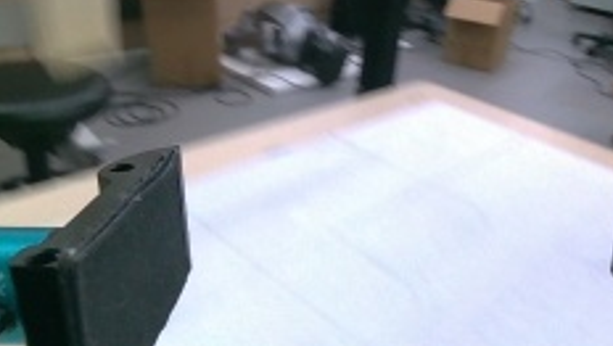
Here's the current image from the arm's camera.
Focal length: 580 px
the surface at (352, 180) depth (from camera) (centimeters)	53
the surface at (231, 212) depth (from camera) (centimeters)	47
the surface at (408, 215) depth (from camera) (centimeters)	48
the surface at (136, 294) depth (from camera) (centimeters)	8
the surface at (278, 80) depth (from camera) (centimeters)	251
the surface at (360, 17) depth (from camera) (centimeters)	313
